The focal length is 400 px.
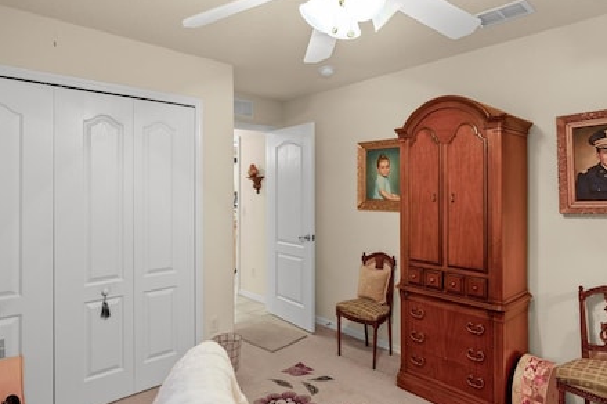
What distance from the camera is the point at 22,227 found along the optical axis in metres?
2.49

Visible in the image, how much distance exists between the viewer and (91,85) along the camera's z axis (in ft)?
8.88

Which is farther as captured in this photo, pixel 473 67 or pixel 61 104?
pixel 473 67

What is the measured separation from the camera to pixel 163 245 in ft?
10.2

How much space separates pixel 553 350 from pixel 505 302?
1.96 feet

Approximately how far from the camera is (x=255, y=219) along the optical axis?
5.52m

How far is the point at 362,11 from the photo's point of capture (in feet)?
4.43

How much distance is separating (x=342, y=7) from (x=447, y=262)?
1.98 meters

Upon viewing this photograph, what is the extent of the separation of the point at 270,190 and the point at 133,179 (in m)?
2.01

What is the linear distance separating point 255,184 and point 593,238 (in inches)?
150

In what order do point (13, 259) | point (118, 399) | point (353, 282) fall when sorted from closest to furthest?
point (13, 259) → point (118, 399) → point (353, 282)

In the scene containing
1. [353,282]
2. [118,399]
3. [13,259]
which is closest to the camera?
[13,259]

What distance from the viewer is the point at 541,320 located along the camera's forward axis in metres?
2.82

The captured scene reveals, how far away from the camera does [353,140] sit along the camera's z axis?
4076mm

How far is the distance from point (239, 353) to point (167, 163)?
1767 millimetres

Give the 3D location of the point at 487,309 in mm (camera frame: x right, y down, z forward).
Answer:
(1176, 678, 2580)

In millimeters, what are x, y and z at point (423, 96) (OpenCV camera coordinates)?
(1061, -940, 3434)

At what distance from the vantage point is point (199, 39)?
2.84m

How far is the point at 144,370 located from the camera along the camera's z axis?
121 inches

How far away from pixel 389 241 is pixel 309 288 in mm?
1031

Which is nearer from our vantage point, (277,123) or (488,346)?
(488,346)

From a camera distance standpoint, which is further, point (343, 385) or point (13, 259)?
point (343, 385)

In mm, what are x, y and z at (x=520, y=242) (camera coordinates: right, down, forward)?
(1504, 276, 2762)
